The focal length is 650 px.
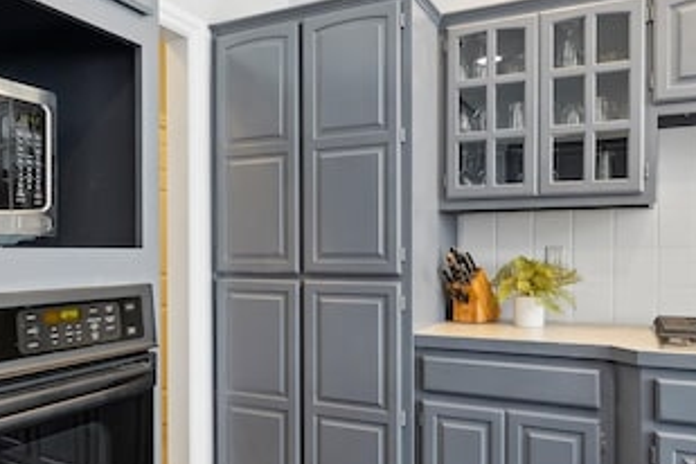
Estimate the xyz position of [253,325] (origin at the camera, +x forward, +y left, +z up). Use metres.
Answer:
(2.59, 0.39, -0.38)

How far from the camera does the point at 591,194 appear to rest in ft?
7.87

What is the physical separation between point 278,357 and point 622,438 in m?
1.25

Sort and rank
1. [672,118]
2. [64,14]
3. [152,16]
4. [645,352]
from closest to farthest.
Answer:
1. [64,14]
2. [152,16]
3. [645,352]
4. [672,118]

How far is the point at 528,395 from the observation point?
7.08 ft

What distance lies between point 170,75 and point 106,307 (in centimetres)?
172

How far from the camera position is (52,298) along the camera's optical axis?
1030 millimetres

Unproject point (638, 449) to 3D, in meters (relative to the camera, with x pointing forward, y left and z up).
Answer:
(1.98, -0.88, -0.67)

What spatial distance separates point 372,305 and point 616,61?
1232mm

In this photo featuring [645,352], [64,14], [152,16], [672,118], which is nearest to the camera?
[64,14]

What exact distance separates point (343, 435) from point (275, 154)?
1123 millimetres

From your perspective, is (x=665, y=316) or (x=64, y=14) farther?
(x=665, y=316)

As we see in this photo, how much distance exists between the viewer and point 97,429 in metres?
1.09

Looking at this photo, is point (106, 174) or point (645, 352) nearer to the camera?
point (106, 174)

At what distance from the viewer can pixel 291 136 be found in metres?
2.54

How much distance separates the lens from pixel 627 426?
2.01m

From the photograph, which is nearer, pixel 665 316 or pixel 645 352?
pixel 645 352

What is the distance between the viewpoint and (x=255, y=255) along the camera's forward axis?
259cm

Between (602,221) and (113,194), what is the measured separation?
2057mm

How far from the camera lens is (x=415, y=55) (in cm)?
241

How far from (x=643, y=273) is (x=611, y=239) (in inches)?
7.0

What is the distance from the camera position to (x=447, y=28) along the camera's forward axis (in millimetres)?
2657

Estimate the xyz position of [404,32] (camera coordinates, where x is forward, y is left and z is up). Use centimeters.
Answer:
(238, -20, 72)
